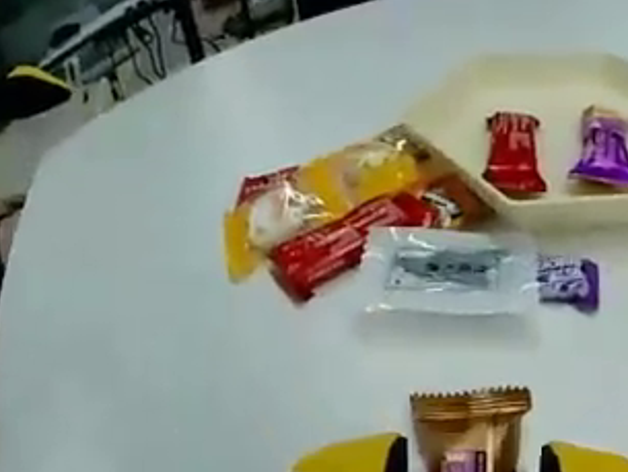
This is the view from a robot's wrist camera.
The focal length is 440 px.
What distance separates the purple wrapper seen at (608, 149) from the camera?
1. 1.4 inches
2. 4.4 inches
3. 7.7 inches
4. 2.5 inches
3
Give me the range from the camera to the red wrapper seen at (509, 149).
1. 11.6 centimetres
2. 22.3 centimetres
2
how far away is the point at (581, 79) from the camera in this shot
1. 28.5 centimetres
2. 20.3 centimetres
1
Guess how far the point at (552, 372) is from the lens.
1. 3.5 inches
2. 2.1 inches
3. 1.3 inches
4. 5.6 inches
4
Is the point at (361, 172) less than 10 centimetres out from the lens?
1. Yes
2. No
2
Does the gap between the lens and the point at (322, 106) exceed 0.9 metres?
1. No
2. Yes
1
